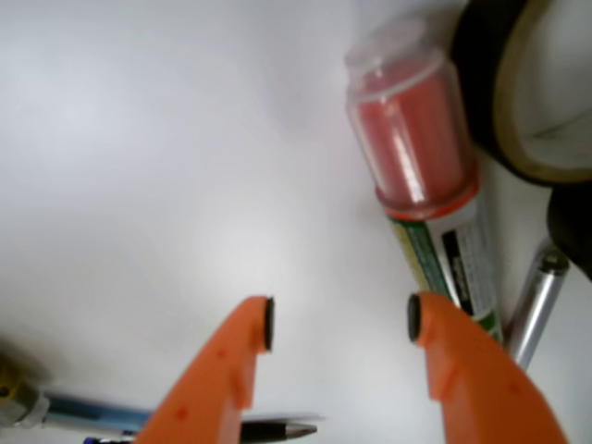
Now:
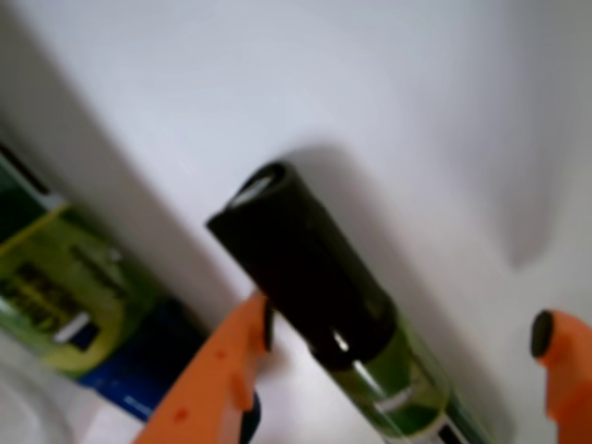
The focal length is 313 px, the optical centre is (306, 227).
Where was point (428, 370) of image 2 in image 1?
on the gripper
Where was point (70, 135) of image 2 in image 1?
out of view
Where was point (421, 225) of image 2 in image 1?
out of view
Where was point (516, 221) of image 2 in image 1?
out of view
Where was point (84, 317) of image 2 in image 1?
out of view
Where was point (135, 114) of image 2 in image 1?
out of view
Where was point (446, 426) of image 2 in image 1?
on the gripper
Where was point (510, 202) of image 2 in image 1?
out of view
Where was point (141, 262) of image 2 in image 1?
out of view
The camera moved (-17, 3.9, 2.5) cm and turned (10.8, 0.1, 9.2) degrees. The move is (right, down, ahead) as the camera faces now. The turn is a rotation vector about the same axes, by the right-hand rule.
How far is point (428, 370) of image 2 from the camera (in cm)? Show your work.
Match in image 1: it moves with the camera, so can't triangulate
Depth by eye ≈ 6.1 cm
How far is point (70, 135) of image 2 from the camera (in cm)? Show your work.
Match in image 1: out of view, so can't triangulate
Depth by eye ≈ 5.3 cm
